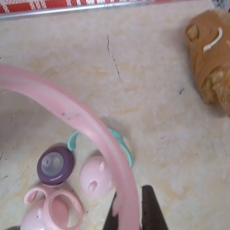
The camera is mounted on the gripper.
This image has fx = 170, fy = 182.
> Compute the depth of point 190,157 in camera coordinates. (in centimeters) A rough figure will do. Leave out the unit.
35
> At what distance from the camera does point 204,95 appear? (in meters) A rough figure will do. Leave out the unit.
0.37
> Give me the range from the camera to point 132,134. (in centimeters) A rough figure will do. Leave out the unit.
38
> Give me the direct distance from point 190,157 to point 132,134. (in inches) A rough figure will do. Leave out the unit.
5
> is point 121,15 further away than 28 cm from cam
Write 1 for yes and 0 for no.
1
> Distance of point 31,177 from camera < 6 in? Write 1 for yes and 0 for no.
0
